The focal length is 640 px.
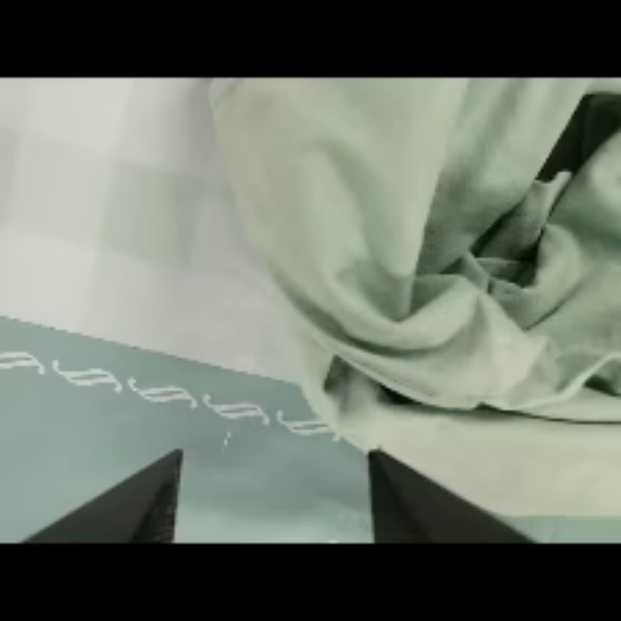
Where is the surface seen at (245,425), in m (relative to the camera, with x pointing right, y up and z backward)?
(-0.012, -0.039, -0.308)

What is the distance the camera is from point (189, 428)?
0.306 meters

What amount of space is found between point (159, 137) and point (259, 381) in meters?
0.119

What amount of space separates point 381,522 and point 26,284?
193mm

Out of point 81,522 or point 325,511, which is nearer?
point 81,522

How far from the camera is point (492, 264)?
0.923ft

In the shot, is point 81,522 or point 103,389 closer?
point 81,522

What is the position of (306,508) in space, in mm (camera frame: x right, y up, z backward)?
(18, -81, -316)

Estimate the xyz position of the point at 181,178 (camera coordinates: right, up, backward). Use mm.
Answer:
(-39, 75, -283)

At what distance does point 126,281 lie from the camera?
290 mm

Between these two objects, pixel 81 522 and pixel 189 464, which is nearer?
pixel 81 522

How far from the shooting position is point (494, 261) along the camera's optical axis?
28.1 centimetres

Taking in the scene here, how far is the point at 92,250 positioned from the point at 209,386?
82mm

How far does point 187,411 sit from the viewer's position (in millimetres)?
304

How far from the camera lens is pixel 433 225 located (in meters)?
0.275

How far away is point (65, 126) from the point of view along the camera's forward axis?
27.5 centimetres

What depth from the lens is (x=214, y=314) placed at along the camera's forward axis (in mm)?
296

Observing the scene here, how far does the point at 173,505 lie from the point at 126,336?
0.426 feet

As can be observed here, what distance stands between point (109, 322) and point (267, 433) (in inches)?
3.61

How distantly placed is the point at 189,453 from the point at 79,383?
0.203 ft

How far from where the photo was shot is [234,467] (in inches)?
12.21
